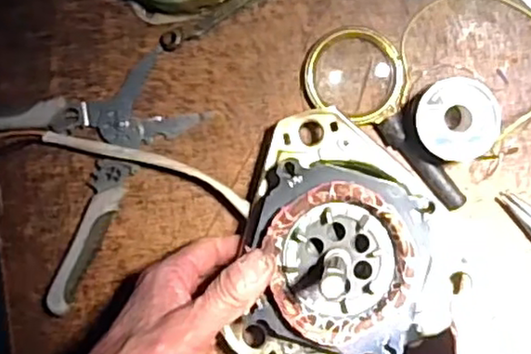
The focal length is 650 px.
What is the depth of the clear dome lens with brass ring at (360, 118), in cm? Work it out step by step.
Edges: (299, 78), (406, 78)
Real size: about 7.6 cm
Size in pixels = 406 - 299 = 107 px
Depth = focal length * real size / size in pixels = 650 * 7.6 / 107 = 46.2 cm
